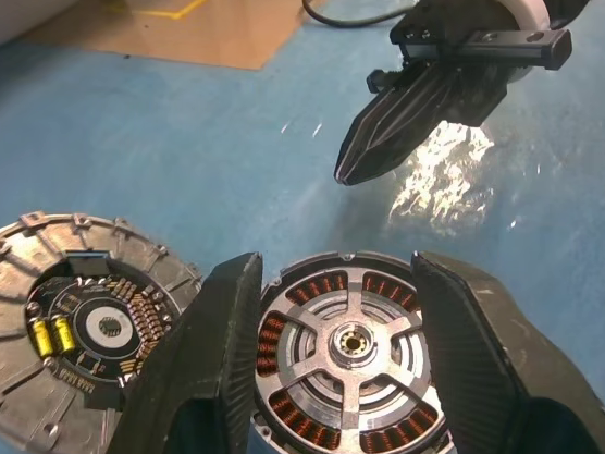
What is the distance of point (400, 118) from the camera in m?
0.195

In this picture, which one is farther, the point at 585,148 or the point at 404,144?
the point at 585,148

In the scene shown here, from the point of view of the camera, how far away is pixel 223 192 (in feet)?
0.906

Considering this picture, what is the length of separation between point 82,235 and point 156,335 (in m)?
0.045

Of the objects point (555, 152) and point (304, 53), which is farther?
point (304, 53)

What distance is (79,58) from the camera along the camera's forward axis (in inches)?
17.28

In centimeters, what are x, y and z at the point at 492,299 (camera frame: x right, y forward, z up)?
(3.3, 7.5, -1.3)

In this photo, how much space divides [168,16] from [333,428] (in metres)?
0.516

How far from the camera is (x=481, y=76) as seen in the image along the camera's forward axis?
0.667 ft

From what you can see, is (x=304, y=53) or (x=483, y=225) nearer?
(x=483, y=225)

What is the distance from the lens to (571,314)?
0.202 metres

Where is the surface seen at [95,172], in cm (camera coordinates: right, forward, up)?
(-14.9, 30.0, 3.9)

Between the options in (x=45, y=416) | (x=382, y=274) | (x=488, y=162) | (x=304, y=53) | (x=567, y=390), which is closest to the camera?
(x=567, y=390)

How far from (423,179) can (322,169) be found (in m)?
0.066

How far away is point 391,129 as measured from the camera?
194 millimetres

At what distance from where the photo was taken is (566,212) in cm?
24.7

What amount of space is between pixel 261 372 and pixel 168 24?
1.520 ft

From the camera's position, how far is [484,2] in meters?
0.198

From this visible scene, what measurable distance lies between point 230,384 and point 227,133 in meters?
0.279

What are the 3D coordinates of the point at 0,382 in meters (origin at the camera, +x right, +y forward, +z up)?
(-0.080, 0.109, -0.042)

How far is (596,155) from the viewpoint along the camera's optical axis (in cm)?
28.1

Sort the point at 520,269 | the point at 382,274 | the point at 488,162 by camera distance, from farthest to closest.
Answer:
1. the point at 488,162
2. the point at 520,269
3. the point at 382,274

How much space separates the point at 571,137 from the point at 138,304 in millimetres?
299
